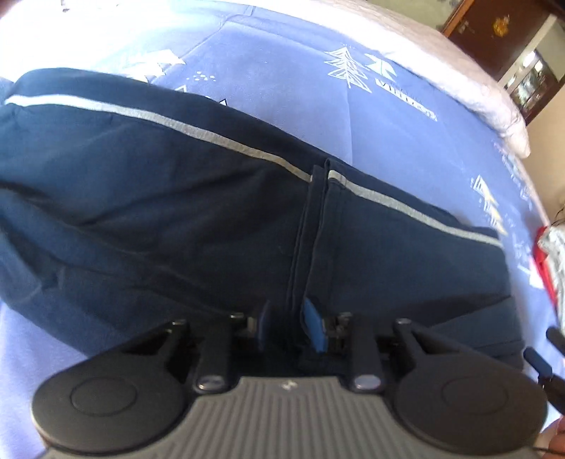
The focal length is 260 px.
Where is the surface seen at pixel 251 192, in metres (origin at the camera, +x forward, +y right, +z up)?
(0.183, -0.026, 0.036)

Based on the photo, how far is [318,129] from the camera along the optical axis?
0.860 feet

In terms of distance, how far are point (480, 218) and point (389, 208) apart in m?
0.221

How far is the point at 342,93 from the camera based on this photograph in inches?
13.06

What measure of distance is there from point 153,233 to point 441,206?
309 millimetres

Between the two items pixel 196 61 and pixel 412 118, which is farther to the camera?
pixel 412 118

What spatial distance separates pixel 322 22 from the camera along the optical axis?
0.516 metres

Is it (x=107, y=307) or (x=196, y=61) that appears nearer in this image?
(x=107, y=307)

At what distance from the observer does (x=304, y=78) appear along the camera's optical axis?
32.0cm

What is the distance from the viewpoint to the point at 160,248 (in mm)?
149

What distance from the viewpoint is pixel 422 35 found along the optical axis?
0.697m

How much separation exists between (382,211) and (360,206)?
0.023 m

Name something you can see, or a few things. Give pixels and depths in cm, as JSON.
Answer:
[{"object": "blue sheet", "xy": [282, 81], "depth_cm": 29.5}]

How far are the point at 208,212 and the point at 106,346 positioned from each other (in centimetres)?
10.7

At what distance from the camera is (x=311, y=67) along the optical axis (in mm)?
348

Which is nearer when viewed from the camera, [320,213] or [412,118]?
[320,213]

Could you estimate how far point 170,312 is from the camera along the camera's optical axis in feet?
0.426

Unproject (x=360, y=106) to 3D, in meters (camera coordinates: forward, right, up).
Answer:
(0.327, 0.101, 0.193)
